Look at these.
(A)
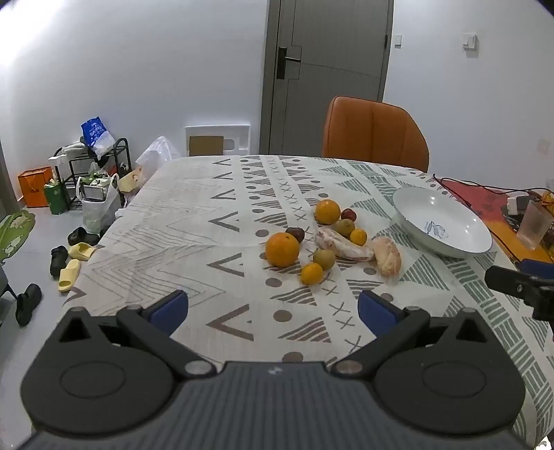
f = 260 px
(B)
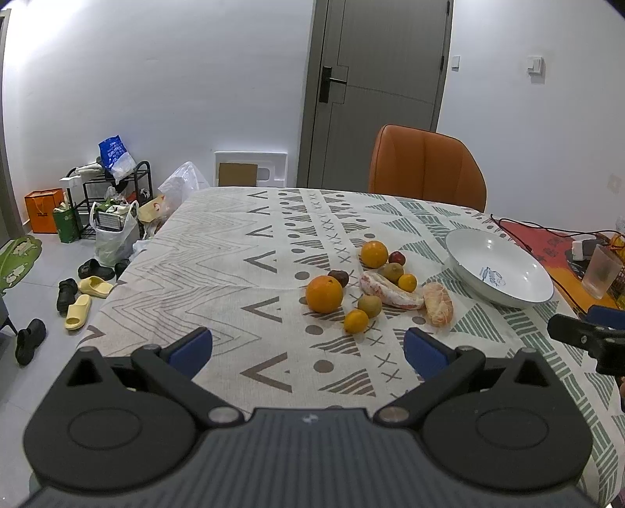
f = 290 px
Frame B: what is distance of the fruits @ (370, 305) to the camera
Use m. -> 0.31 m.
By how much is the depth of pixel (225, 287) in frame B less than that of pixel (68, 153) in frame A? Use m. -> 1.08 m.
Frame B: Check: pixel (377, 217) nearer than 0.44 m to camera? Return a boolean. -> False
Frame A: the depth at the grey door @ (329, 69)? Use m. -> 1.53 m.
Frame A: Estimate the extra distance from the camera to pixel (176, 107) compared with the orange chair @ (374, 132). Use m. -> 0.68 m.
